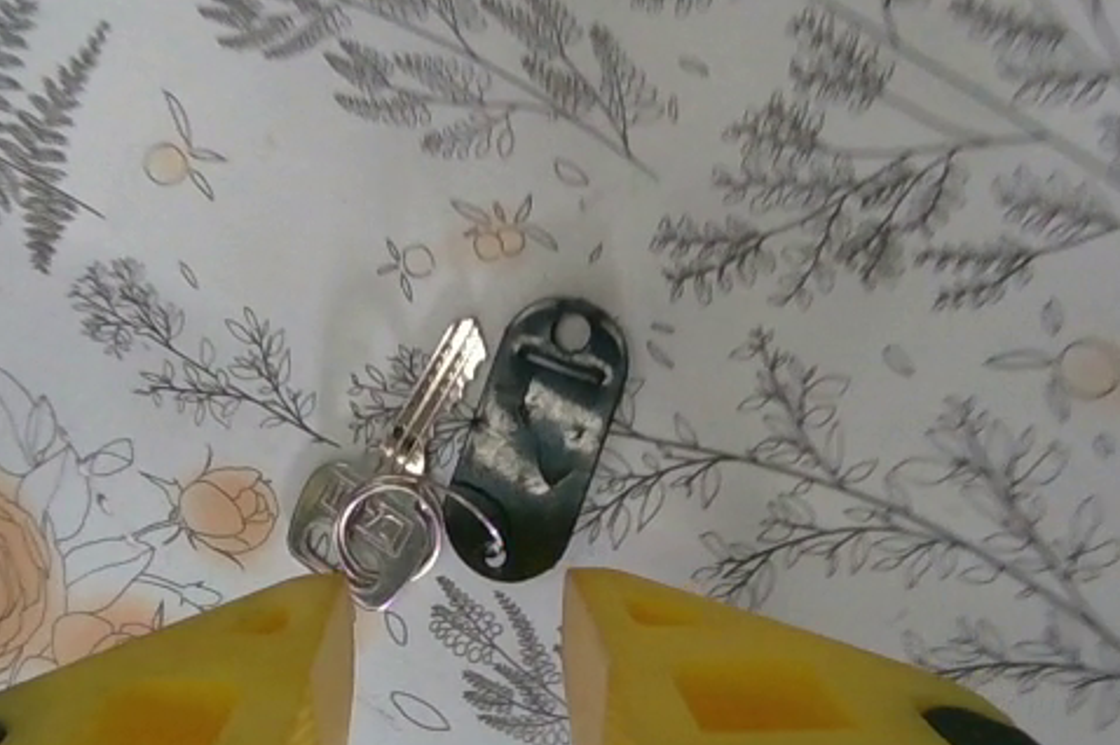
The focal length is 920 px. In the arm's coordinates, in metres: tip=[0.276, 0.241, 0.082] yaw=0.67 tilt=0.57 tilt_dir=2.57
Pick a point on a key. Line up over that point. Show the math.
Key: pixel (397, 525)
Spot straight below the gripper: (527, 519)
Error right in the image ≈ -0.023 m
Error up in the image ≈ -0.002 m
Image right, in the arm's axes = (cos(yaw), sin(yaw)) = (cos(0.67), sin(0.67)) = (0.784, 0.621)
Image up, in the arm's axes = (-sin(yaw), cos(yaw)) = (-0.621, 0.784)
Move = error right × image right + error up × image up = -0.023 × (0.784, 0.621) + (-0.002) × (-0.621, 0.784) = (-0.017, -0.016) m
New position = tip + move = (0.276, 0.241) + (-0.017, -0.016) = (0.259, 0.225) m
Length of the move = √((-0.017)² + (-0.016)²) = 0.023 m
Lined up before moving (within 0.02 m)? 0.023 ≥ 0.02, so no
